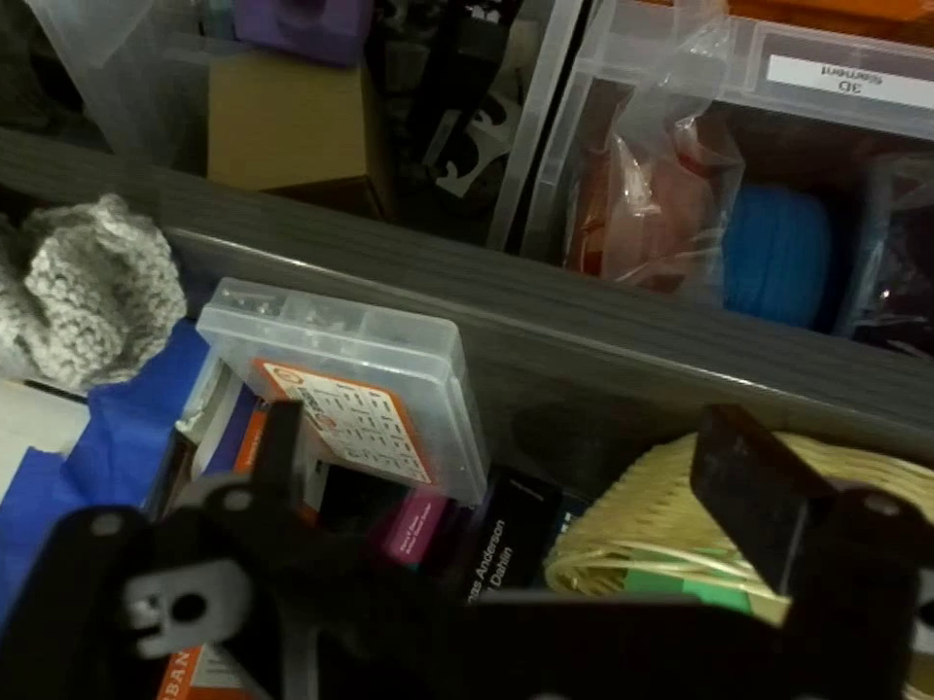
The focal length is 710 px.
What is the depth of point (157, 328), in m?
0.277
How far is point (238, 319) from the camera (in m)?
0.264
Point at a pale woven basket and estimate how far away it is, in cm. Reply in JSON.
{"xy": [644, 531], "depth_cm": 21.8}
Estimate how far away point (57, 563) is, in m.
0.097
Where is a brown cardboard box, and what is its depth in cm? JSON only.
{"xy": [298, 144], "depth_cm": 42.9}
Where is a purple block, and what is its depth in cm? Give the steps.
Pixel: (311, 27)
Opposite edges: (236, 33), (367, 33)
Span in the image = 367 - 236 = 131 px
Real span ≈ 7.8 cm
Depth = focal length * real span / span in the image = 710 * 7.8 / 131 = 42.3 cm
